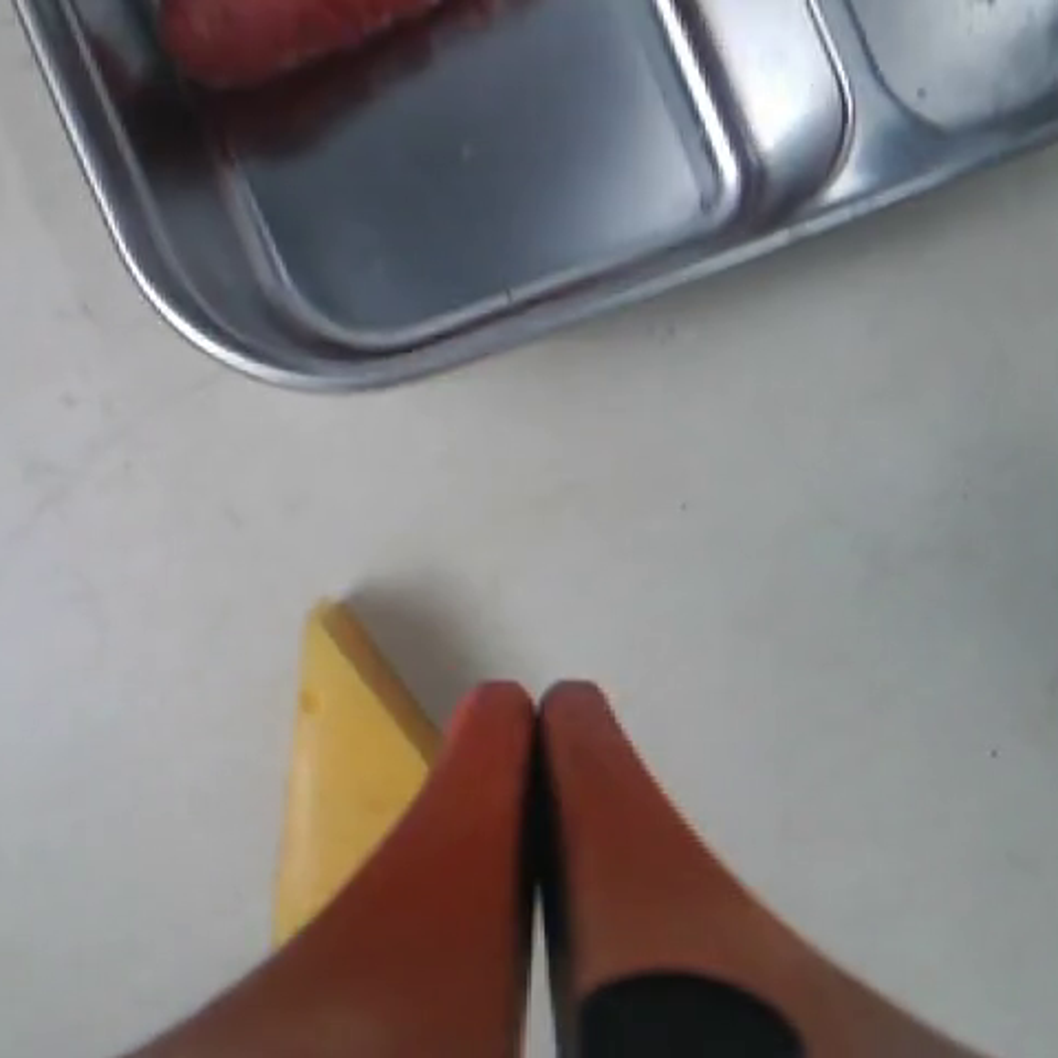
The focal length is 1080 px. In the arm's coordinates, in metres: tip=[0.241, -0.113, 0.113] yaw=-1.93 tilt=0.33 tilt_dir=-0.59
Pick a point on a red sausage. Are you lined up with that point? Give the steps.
Red sausage: pixel (225, 42)
Spot straight below the gripper: (487, 606)
Offset right in the picture ≈ -0.053 m
Offset up in the picture ≈ 0.116 m
Picture right, in the arm's axes = (cos(yaw), sin(yaw)) = (cos(-1.93), sin(-1.93)) = (-0.352, -0.936)
Picture up, in the arm's axes = (-sin(yaw), cos(yaw)) = (0.936, -0.352)
Move = offset right * picture right + offset up * picture up = -0.053 * (-0.352, -0.936) + 0.116 * (0.936, -0.352) = (0.127, 0.009) m
Goal = tip + move = (0.241, -0.113) + (0.127, 0.009) = (0.368, -0.104) m
Distance to move = sqrt(0.127^2 + 0.009^2) = 0.127 m
Lined up (within 0.02 m)? 0.127 >= 0.02, so no
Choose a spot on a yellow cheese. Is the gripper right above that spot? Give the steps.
Yellow cheese: pixel (362, 739)
Spot straight below the gripper: (487, 606)
Offset right in the picture ≈ -0.027 m
Offset up in the picture ≈ -0.023 m
Picture right, in the arm's axes = (cos(yaw), sin(yaw)) = (cos(-1.93), sin(-1.93)) = (-0.352, -0.936)
Picture up, in the arm's axes = (-sin(yaw), cos(yaw)) = (0.936, -0.352)
Move = offset right * picture right + offset up * picture up = -0.027 * (-0.352, -0.936) + (-0.023) * (0.936, -0.352) = (-0.012, 0.033) m
Goal = tip + move = (0.241, -0.113) + (-0.012, 0.033) = (0.229, -0.080) m
Distance to move = sqrt((-0.012)^2 + 0.033^2) = 0.035 m
Lined up (within 0.02 m)? 0.035 >= 0.02, so no
